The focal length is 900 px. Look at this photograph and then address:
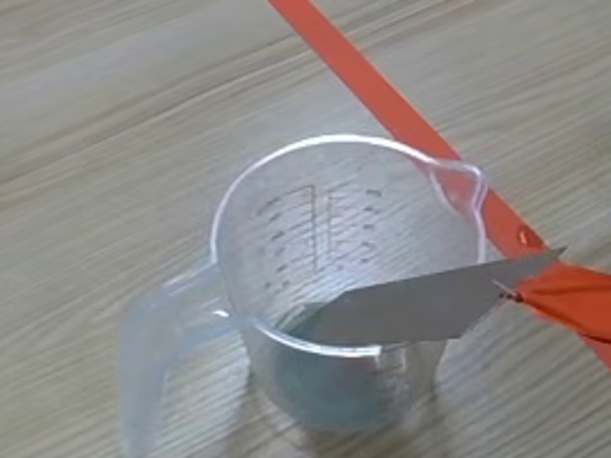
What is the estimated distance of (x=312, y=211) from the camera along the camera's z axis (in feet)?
1.18

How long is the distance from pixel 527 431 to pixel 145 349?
0.16 meters

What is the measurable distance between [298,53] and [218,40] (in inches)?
1.84

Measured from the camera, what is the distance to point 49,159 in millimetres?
453

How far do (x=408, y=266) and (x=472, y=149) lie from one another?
105 millimetres

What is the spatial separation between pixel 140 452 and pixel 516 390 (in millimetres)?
153

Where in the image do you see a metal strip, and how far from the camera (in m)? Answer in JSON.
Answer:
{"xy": [413, 303], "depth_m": 0.279}

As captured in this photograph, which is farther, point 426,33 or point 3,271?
point 426,33

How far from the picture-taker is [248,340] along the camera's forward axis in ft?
1.04

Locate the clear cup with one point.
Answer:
(332, 285)

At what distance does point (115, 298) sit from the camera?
15.74 inches

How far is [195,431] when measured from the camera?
35.9cm

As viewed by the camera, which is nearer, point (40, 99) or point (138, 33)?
point (40, 99)

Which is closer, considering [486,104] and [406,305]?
[406,305]

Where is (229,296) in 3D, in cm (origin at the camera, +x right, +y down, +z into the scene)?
(-2.6, 2.3, 30.5)

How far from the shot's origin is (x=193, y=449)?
354 millimetres

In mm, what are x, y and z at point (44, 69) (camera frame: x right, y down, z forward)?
(-145, -89, 494)

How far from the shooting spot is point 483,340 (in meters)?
0.39

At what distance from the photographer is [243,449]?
354 millimetres
